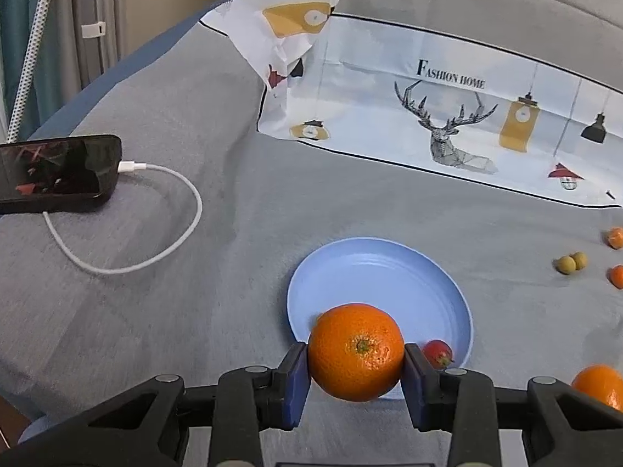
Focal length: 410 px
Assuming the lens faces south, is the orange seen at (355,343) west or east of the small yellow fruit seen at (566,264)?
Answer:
east
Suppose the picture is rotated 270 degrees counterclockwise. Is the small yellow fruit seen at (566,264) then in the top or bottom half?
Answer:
bottom
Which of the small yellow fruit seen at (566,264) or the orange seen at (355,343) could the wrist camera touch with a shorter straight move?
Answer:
the orange
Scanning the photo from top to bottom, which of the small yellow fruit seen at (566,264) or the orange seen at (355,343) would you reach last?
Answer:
the orange
